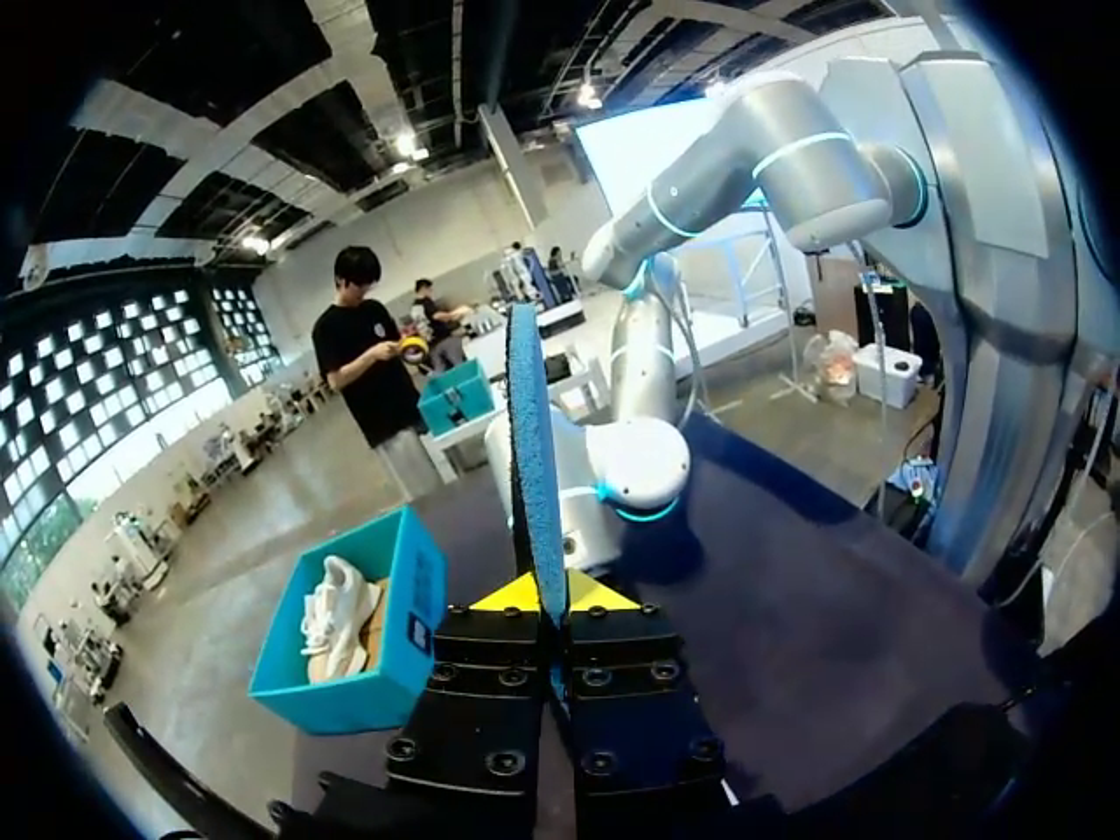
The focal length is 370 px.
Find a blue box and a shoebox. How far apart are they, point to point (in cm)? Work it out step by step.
Blue box: pixel (457, 394), depth ≈ 143.3 cm
Shoebox: pixel (343, 699), depth ≈ 32.0 cm
Offset across the image ≈ 49.7 cm
Depth offset = 143.3 - 32.0 = 111.3 cm
Distance = √(offset across the image² + depth offset²) = √(49.7² + 111.3²) = 121.9 cm
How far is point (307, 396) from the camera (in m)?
6.446
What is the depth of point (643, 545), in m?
0.545
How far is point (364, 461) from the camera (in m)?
3.815
